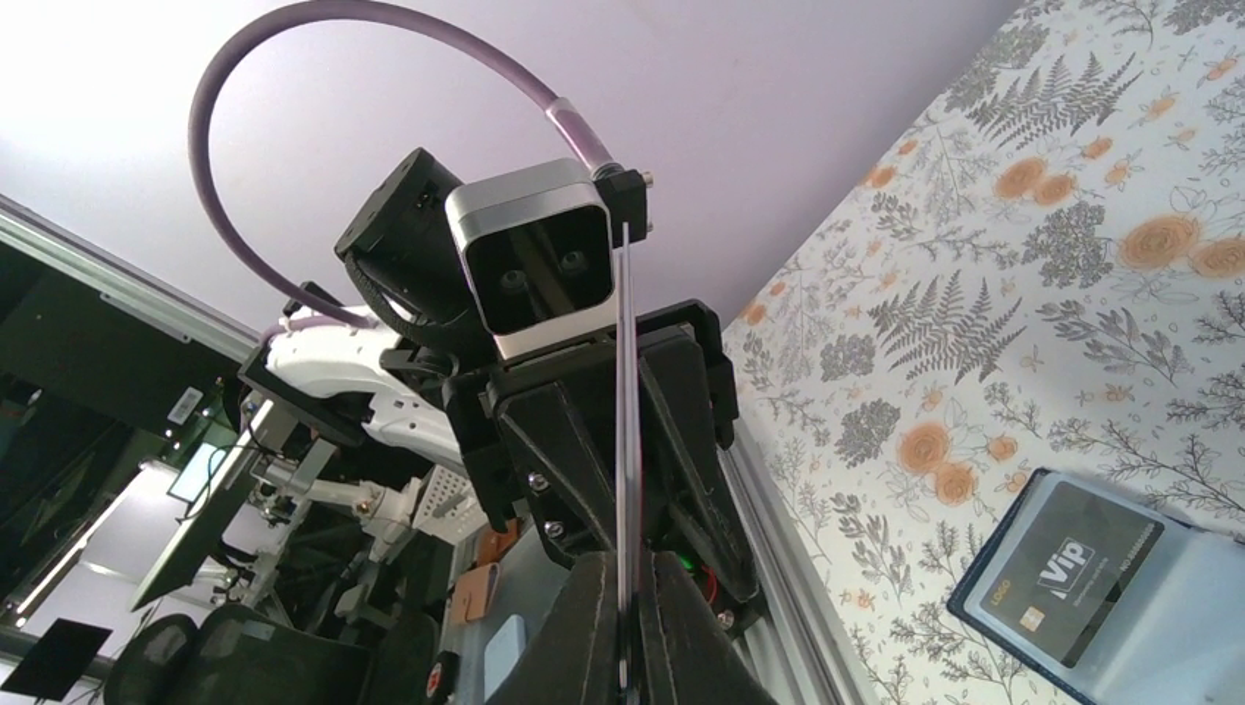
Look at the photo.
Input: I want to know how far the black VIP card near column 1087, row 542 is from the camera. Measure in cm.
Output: The range from the camera to the black VIP card near column 1087, row 542 is 32.7 centimetres.
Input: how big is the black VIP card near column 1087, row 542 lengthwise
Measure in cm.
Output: A ruler laid along the black VIP card near column 1087, row 542 would read about 8.5 centimetres.
